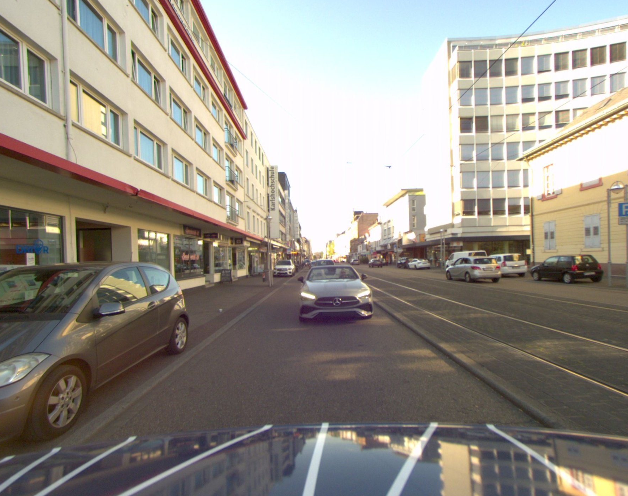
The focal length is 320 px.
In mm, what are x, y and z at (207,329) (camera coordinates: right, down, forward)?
(-2622, 2038, 8012)

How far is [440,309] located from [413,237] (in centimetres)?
5223

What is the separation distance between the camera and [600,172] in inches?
719

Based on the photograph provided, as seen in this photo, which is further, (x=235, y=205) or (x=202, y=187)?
(x=235, y=205)

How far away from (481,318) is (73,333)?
803cm

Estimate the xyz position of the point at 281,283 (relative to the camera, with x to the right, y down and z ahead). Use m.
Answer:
(-2.22, 2.55, 22.83)

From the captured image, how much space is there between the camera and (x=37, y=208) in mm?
7784

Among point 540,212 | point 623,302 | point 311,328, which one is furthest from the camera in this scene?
point 540,212

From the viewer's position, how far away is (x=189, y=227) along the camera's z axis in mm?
16036

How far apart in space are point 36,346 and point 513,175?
43.3 meters

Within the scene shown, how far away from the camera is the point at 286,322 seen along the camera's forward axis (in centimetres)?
872

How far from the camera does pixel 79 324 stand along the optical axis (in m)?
3.41

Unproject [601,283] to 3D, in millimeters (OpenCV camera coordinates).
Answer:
(14271, 1781, 15308)

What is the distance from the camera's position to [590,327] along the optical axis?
21.1 ft

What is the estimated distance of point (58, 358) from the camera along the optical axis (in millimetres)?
3058

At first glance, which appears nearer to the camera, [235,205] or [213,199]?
[213,199]

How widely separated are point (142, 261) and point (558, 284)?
2058cm

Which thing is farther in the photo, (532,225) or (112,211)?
(532,225)

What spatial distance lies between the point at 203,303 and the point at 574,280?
57.2ft

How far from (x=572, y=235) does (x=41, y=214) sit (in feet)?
86.4

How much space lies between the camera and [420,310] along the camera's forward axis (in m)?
9.28

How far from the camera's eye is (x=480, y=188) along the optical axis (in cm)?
3697

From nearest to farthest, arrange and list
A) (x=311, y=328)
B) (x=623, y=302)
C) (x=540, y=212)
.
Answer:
(x=311, y=328) → (x=623, y=302) → (x=540, y=212)
